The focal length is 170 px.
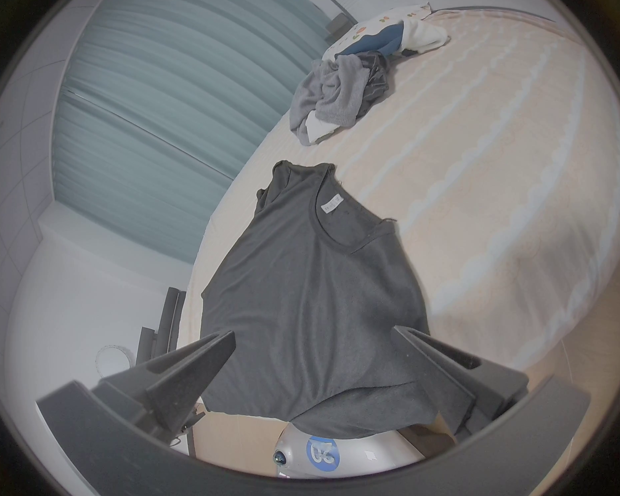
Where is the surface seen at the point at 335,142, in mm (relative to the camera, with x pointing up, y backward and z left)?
(215, -317, -53)

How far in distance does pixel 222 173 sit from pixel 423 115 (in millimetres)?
1775

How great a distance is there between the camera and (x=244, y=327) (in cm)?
29.4

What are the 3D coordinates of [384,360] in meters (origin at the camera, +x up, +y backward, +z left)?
(-0.088, -0.114, -0.058)

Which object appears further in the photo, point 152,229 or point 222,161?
point 152,229

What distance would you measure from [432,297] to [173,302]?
8.685 feet

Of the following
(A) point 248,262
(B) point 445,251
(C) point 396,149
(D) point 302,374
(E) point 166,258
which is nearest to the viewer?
(B) point 445,251

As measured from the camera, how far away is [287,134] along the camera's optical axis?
0.649m

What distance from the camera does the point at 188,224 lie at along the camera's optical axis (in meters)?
1.855

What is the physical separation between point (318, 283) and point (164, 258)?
9.329 ft

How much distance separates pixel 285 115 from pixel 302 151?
1.038m

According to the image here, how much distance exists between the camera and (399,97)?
225 mm

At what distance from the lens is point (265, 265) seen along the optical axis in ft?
1.051

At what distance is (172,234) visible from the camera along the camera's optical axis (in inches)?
74.64

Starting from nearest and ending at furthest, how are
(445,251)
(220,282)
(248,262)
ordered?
(445,251), (248,262), (220,282)

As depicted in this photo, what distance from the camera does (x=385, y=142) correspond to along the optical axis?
0.215 meters

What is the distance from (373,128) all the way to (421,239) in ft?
0.729

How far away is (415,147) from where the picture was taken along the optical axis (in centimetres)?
17.5

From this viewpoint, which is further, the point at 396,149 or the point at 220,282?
the point at 220,282

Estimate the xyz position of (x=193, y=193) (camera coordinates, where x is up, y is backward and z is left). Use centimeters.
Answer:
(58.0, -158.5, 124.6)

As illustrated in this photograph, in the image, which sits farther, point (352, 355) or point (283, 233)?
point (283, 233)

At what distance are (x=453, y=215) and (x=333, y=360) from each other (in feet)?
0.572

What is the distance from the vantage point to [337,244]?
208 millimetres
